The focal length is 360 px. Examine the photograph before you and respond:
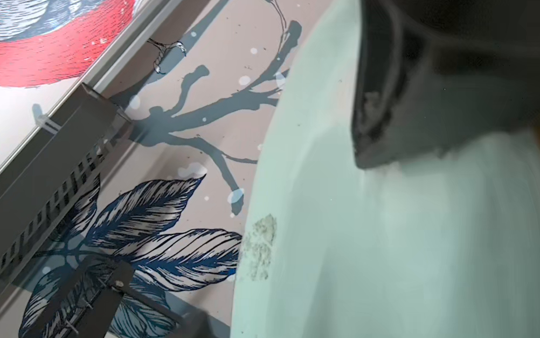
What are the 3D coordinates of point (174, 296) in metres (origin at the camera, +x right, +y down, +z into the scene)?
(-0.143, 0.183, 0.649)

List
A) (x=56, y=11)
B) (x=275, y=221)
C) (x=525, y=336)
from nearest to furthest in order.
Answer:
(x=525, y=336), (x=275, y=221), (x=56, y=11)

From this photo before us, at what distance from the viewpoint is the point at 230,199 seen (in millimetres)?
655

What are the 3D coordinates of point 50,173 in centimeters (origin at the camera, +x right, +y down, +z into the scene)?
(-22.7, 0.0, 44.2)

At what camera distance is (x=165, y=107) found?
0.620 meters

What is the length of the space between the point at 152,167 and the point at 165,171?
0.065 feet

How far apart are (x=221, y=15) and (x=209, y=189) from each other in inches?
10.85

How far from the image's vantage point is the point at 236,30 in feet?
2.051

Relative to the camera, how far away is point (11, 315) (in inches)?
23.94

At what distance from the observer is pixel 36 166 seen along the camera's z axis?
433mm

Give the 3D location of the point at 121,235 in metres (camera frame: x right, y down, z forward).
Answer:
(-0.218, 0.089, 0.628)

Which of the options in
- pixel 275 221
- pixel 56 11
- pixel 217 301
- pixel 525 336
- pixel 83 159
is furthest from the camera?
pixel 217 301

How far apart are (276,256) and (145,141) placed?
501 millimetres

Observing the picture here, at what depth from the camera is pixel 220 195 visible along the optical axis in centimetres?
65.1

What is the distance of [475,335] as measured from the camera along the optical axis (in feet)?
0.221

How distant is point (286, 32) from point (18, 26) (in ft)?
1.289

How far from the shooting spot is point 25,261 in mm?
459

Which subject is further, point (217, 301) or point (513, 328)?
point (217, 301)

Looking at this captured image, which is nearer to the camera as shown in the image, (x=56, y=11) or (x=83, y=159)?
(x=83, y=159)

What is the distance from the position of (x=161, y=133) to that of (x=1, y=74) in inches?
8.66

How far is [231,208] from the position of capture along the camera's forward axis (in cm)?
65.7

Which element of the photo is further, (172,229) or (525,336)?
(172,229)

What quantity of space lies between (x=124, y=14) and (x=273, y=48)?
0.237 m
